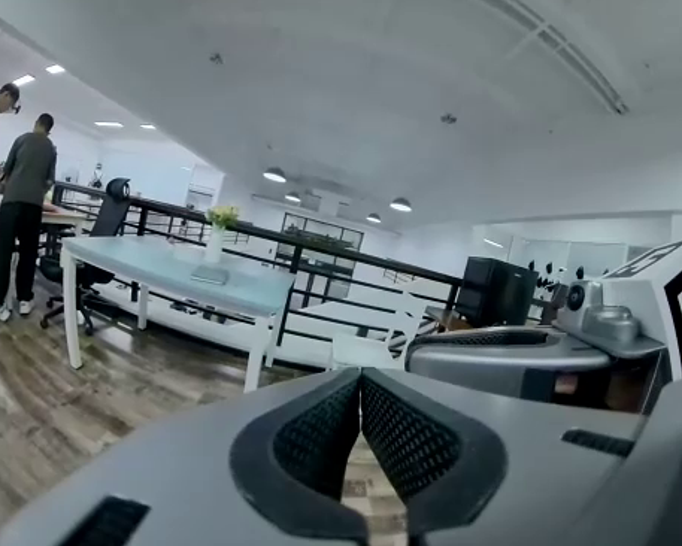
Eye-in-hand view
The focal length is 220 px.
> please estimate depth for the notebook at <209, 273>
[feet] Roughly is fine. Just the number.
3
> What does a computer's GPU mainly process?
Graphics and images
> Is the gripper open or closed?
Nearly closed, tips together
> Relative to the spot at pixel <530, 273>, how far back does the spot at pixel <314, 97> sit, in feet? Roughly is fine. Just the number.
7
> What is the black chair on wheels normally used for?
Sitting at a desk
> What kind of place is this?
It is a bright indoor office-like space with a wood-look floor and black railings.
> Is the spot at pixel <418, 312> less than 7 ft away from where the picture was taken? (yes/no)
yes
